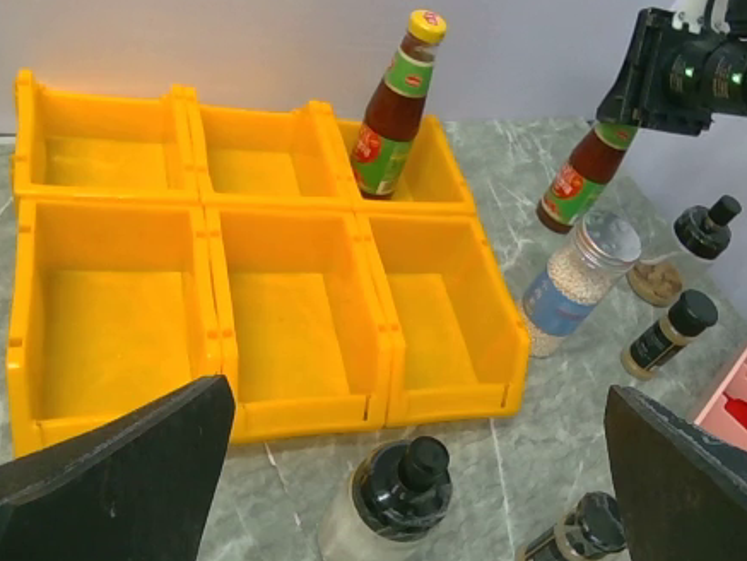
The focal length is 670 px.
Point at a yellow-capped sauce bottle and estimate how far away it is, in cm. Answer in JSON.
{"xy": [395, 112], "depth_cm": 59.9}
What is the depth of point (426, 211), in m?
0.59
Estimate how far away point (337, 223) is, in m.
0.56
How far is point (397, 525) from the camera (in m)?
0.39
